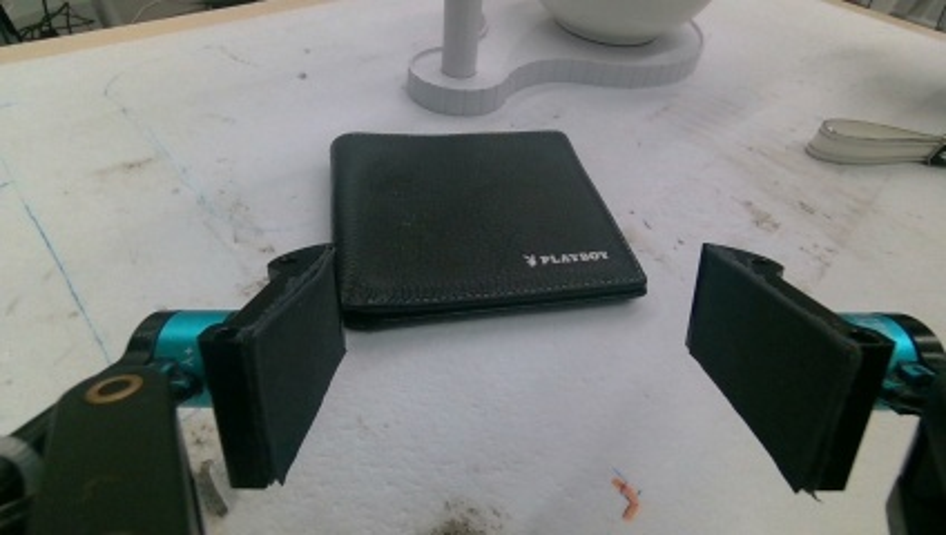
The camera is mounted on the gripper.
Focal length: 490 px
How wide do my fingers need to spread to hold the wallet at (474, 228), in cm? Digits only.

11.2

